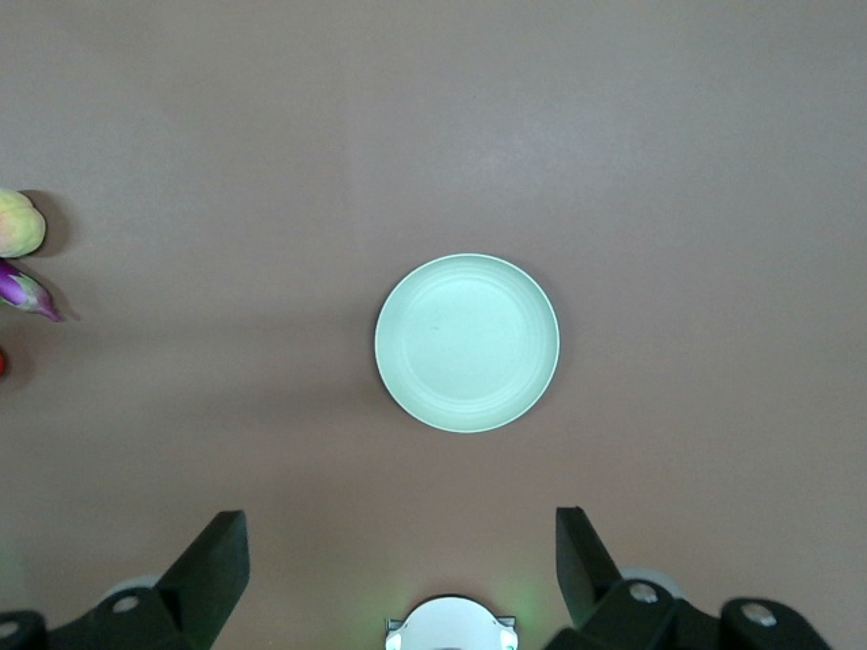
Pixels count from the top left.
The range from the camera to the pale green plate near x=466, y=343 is 66.0 cm.
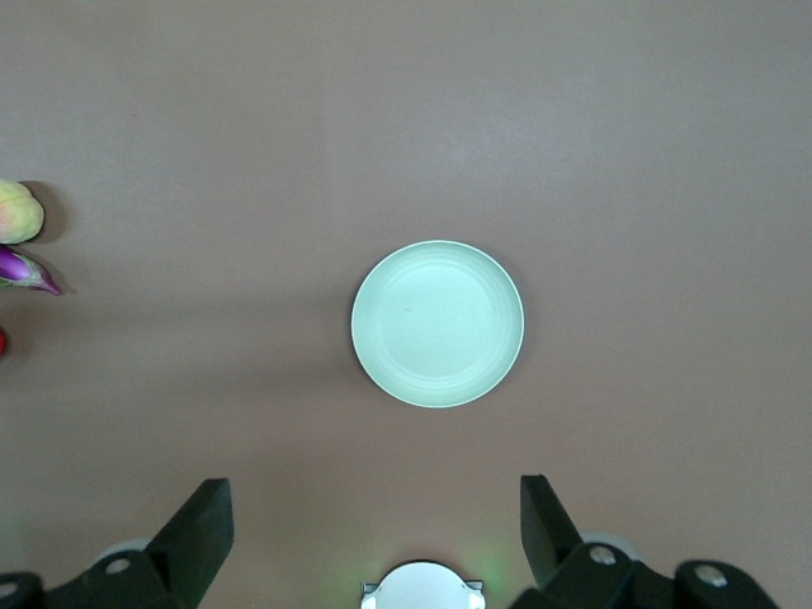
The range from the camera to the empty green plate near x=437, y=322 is 66.1 cm.
